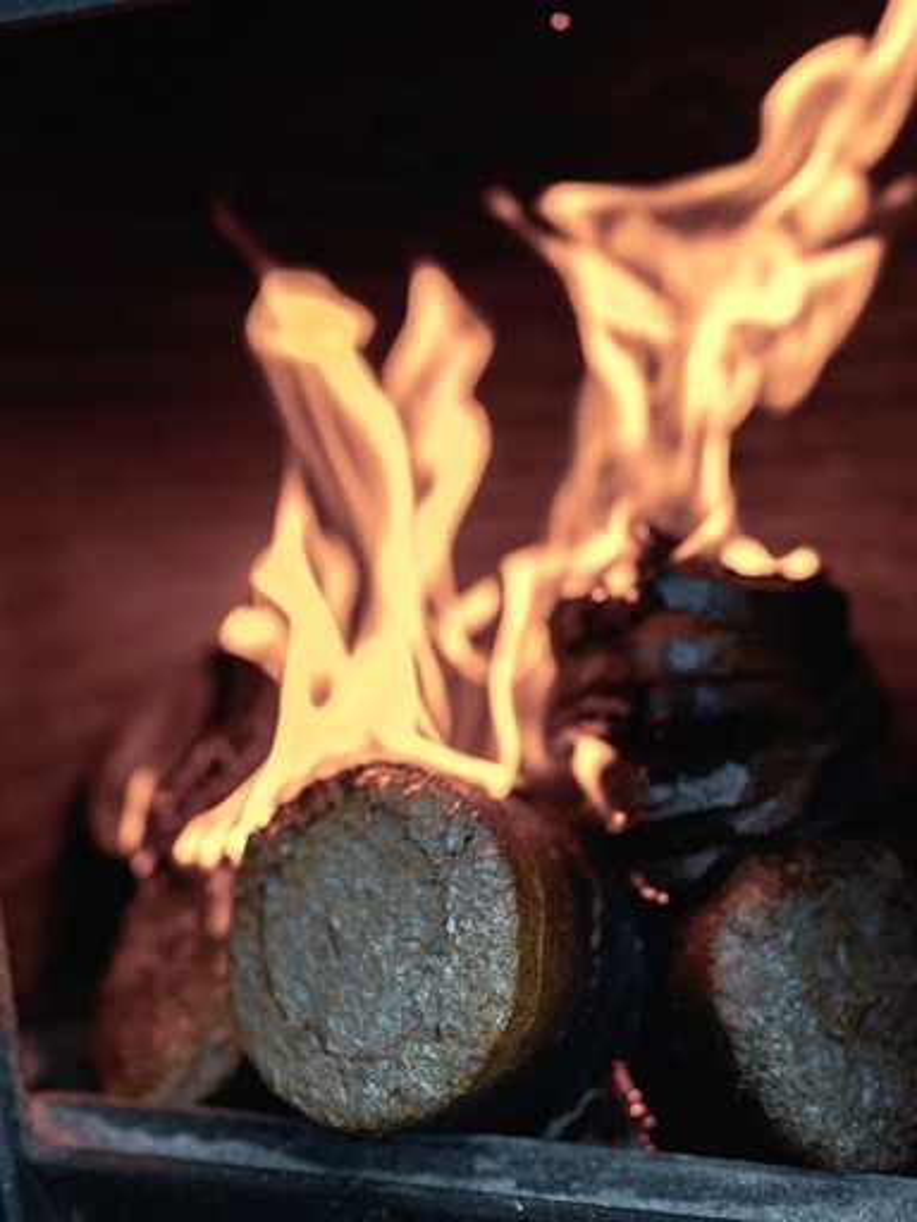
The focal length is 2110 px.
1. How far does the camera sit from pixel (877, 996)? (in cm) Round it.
60
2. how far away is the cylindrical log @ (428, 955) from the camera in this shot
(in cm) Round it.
59
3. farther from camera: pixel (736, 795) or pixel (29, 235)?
pixel (29, 235)
